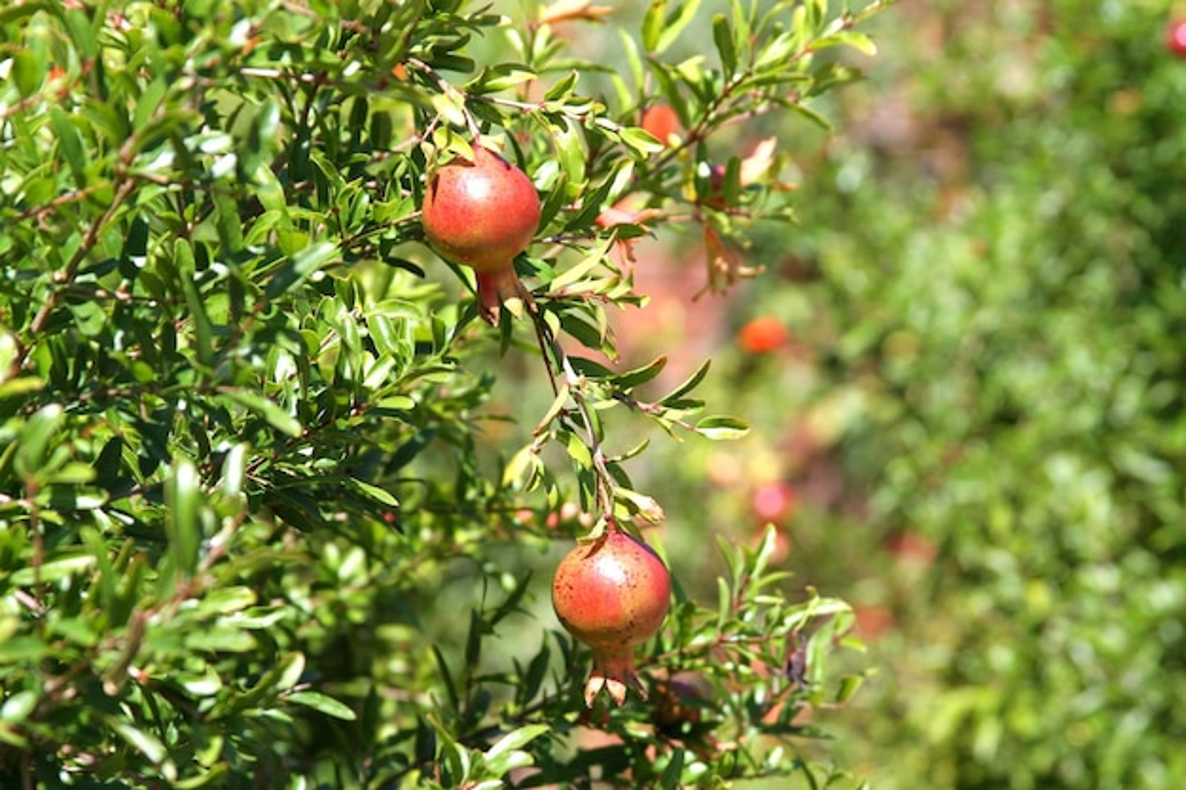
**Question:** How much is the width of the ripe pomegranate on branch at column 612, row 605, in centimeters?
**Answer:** about 5.4 centimeters

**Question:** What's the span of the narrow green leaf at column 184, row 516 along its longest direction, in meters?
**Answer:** about 0.047 meters

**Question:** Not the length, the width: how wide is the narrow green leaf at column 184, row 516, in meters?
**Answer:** about 0.014 meters

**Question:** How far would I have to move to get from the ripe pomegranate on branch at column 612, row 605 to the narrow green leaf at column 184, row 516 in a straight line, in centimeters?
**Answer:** about 23.0 centimeters

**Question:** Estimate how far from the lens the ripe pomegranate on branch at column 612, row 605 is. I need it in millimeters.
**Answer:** about 1010 millimeters

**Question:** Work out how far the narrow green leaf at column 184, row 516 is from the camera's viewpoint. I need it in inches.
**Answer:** about 34.1 inches

